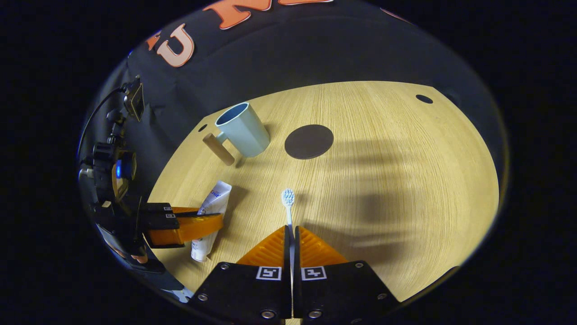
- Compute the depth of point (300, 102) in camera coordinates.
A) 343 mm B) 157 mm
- A)
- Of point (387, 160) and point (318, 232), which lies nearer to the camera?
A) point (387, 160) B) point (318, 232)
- B)
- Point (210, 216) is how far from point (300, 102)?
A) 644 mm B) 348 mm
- B)
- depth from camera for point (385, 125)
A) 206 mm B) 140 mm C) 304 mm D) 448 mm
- A)
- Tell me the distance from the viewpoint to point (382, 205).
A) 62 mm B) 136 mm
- B)
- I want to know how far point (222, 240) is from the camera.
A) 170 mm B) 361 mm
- A)
